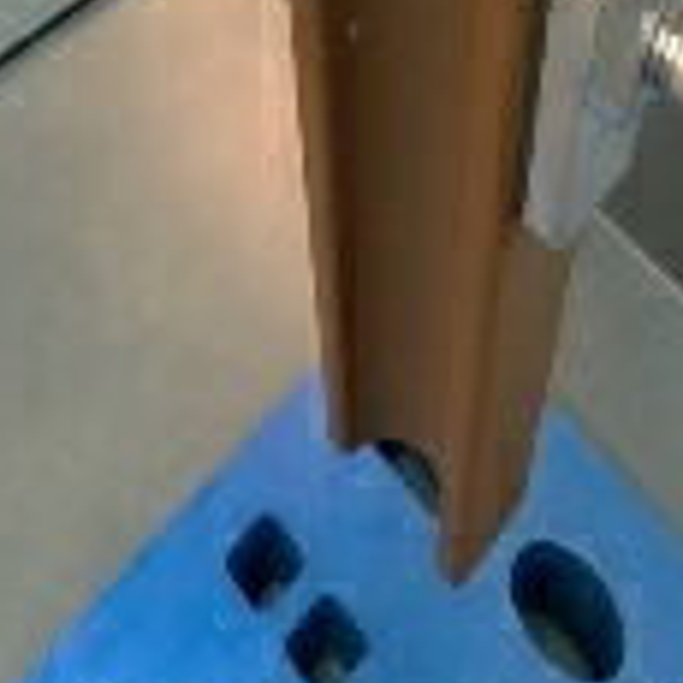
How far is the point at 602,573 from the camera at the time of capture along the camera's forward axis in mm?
329

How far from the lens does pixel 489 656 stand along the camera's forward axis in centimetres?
31.9

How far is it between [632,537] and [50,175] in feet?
1.02

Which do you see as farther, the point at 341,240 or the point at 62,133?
the point at 62,133

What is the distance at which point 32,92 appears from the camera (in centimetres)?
50.0

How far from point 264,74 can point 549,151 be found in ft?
1.32

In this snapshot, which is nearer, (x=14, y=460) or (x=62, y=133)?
(x=14, y=460)

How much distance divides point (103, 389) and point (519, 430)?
27.4 cm

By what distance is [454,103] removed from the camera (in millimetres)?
148

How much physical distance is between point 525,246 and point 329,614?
0.714 feet

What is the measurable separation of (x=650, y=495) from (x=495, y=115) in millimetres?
309

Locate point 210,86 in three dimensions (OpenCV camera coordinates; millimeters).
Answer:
(-70, -104, 499)

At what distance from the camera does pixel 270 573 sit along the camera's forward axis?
0.37m

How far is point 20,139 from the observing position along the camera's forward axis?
1.594ft

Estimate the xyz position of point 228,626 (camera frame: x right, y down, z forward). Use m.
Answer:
(-0.038, 0.073, 0.325)

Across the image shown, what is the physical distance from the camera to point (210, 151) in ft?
1.58

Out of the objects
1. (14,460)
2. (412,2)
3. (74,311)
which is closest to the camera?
(412,2)

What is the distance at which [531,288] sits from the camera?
0.493 feet

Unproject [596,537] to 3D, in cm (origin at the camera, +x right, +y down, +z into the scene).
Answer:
(9.2, 5.3, 33.5)

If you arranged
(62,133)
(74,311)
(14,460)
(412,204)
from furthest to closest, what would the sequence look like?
(62,133) > (74,311) > (14,460) > (412,204)

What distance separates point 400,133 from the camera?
15.8 cm

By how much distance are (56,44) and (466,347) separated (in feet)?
1.38

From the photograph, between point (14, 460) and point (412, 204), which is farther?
point (14, 460)
